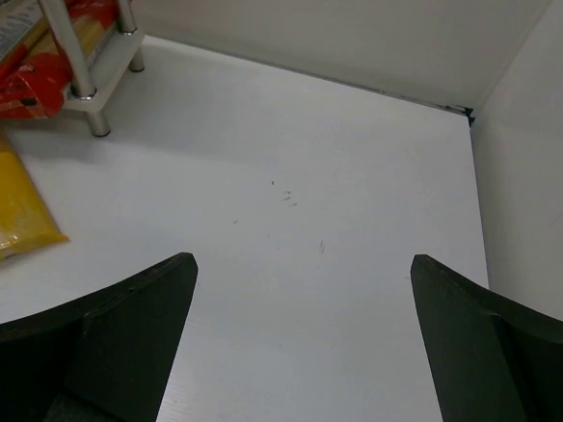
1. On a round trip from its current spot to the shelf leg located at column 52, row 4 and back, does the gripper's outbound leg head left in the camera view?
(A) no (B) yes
B
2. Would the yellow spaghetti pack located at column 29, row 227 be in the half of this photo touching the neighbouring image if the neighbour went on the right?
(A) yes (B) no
B
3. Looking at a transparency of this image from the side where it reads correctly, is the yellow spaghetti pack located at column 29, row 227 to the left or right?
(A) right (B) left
B
